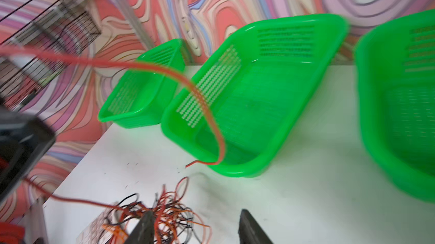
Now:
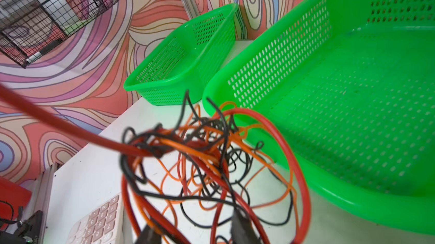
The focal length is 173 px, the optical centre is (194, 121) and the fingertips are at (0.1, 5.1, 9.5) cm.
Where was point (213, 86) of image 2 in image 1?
[167, 114]
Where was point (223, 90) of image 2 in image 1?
[173, 116]
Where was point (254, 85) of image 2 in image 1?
[195, 108]
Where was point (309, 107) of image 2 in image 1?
[229, 117]
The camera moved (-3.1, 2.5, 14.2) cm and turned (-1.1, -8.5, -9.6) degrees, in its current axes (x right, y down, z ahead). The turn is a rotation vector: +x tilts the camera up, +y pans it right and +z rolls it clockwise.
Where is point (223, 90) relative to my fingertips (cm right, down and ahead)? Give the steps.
In image 1: (173, 116)
Lens distortion: small
Corrected for the turn = (173, 116) rotated by (1.1, 8.5, 9.6) degrees = (200, 111)
Disparity in x = 200 − 223 = -23 px
Pixels from centre = 200 − 194 = 6 px
Depth = (focal length × move right − pixels from centre × move ahead) ÷ disparity = (173 × (-3.1) − 6 × 14.2) ÷ (-23) = (-536.3 − 85.2) ÷ (-23) = -621.5 ÷ (-23) = 27.0 cm
Right of the camera ≈ 4.4 cm
Down from the camera ≈ -4.5 cm
Offset = (right, down, depth) − fingertips = (4.4, -4.5, 27.0) − (0.1, 5.1, 9.5) = (4.3, -9.6, 17.5) cm
Between the fingers? no
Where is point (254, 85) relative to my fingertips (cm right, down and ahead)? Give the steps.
In image 1: (195, 108)
Lens distortion: small
Corrected for the turn = (195, 108) rotated by (1.1, 8.5, 9.6) degrees = (223, 107)
Disparity in x = 223 − 254 = -31 px
Pixels from centre = 223 − 194 = 29 px
Depth = (focal length × move right − pixels from centre × move ahead) ÷ disparity = (173 × (-3.1) − 29 × 14.2) ÷ (-31) = (-536.3 − 411.8) ÷ (-31) = -948.1 ÷ (-31) = 30.6 cm
Right of the camera ≈ 10.6 cm
Down from the camera ≈ -5.9 cm
Offset = (right, down, depth) − fingertips = (10.6, -5.9, 30.6) − (0.1, 5.1, 9.5) = (10.5, -11.0, 21.1) cm
Between the fingers? no
